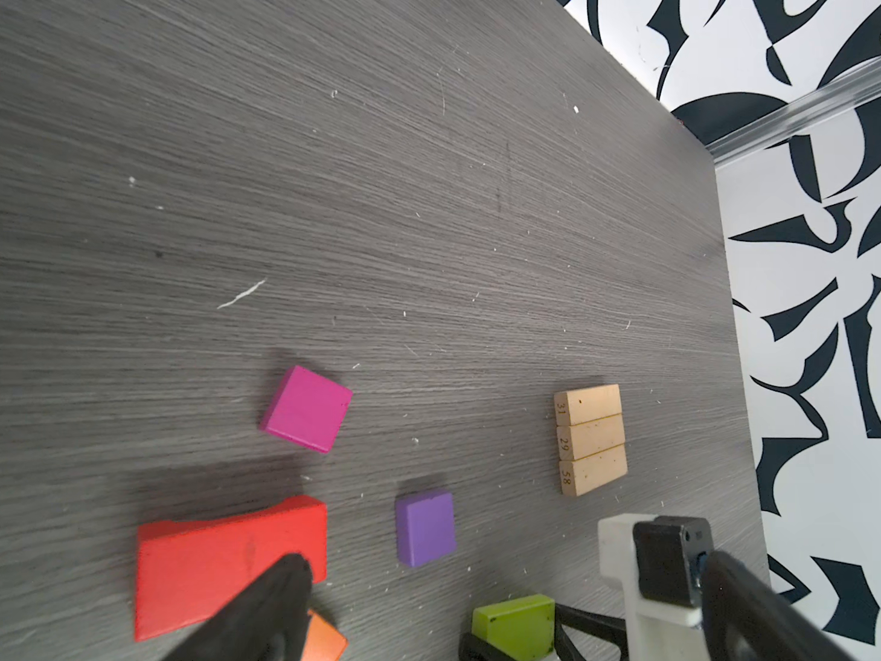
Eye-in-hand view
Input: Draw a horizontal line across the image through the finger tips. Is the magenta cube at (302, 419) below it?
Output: no
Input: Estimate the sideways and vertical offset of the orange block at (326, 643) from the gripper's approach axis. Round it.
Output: left 8 centimeters; down 10 centimeters
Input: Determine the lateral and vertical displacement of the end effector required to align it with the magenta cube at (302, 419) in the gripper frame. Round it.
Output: left 9 centimeters; down 2 centimeters
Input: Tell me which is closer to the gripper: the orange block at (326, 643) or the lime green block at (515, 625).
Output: the orange block
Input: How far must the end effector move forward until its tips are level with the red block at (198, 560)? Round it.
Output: roughly 4 centimeters
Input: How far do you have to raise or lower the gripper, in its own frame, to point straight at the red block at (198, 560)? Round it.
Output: down 4 centimeters
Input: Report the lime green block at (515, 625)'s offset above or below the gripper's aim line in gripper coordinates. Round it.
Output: down 16 centimeters
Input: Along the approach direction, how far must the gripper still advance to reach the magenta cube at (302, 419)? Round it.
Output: roughly 9 centimeters
